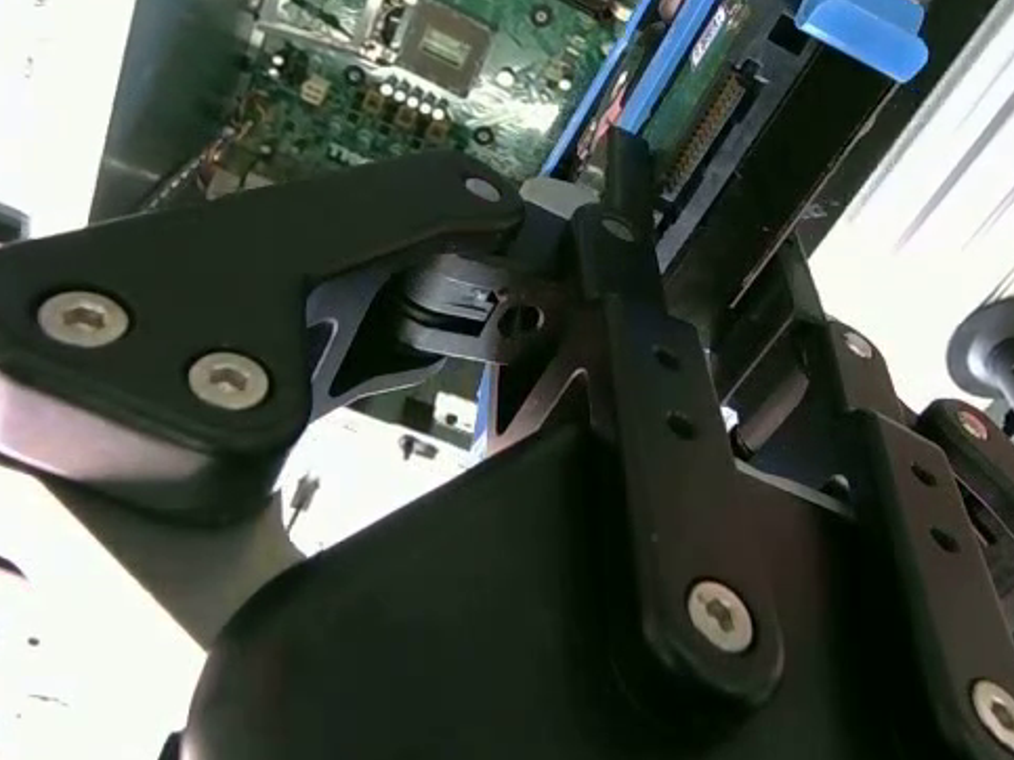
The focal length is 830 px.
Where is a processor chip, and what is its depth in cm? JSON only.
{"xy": [446, 43], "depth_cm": 43.2}
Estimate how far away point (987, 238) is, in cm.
51.7
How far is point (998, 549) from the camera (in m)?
0.102
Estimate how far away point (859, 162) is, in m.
0.299
